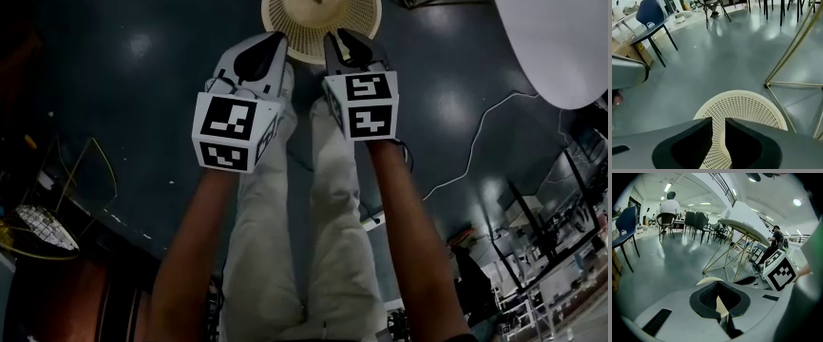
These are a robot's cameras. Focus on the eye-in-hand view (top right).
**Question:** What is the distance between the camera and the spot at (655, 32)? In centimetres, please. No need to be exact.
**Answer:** 84 cm from the camera.

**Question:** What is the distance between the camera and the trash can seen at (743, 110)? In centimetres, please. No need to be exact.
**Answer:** 36 cm from the camera.

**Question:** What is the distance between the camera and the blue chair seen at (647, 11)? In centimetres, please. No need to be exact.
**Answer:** 83 cm from the camera.

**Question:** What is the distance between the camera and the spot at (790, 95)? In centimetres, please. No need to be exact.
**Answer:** 52 cm from the camera.

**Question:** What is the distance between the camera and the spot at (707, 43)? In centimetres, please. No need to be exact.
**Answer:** 114 cm from the camera.

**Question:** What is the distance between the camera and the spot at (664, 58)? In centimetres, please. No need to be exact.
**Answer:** 121 cm from the camera.

